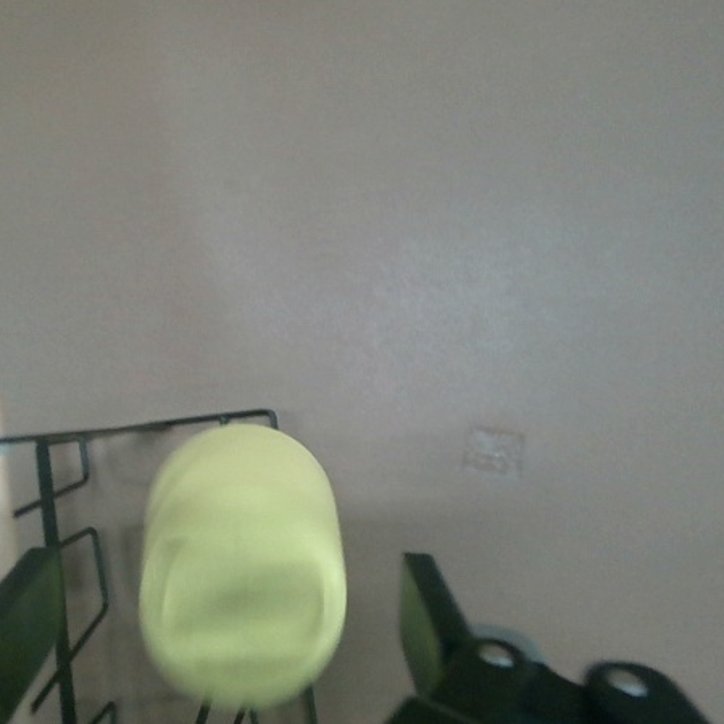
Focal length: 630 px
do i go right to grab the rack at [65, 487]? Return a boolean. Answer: false
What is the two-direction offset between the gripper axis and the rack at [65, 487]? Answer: Move the gripper 105 millimeters to the left and 42 millimeters down.
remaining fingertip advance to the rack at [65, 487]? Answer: Approximately 179 millimeters.
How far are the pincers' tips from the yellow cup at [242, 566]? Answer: Distance is 2 millimeters.
